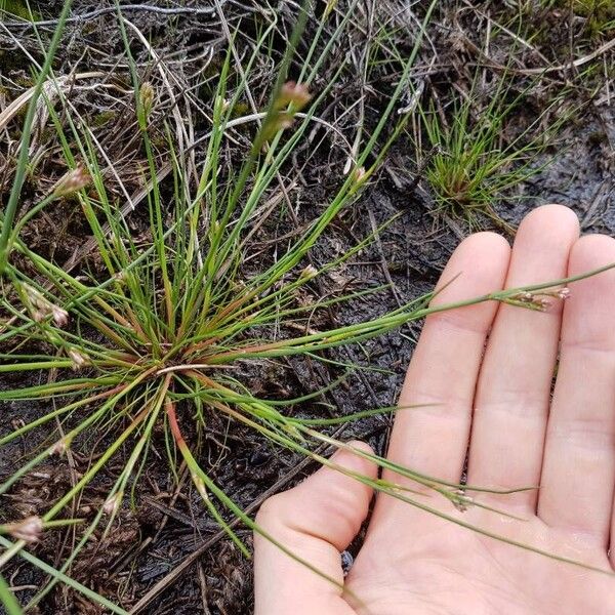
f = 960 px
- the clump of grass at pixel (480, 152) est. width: 0.056 m
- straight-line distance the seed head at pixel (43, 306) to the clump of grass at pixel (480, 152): 0.180 m
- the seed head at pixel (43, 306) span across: 0.006 m
